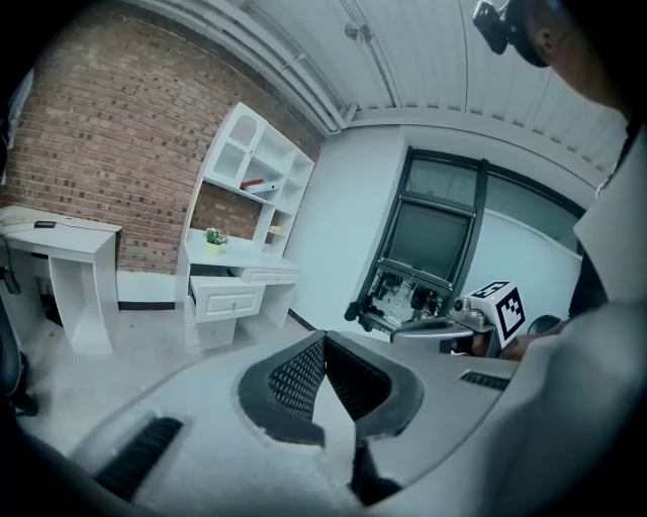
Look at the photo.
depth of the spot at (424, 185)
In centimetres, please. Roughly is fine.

Around 160 centimetres.

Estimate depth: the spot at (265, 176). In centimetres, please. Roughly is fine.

The depth is 145 centimetres.

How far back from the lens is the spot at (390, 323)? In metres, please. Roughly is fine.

Depth: 1.57 metres.

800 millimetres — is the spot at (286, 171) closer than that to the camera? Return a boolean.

False

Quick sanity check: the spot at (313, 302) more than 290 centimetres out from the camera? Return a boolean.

False

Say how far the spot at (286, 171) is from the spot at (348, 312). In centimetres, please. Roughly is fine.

Close to 160 centimetres.

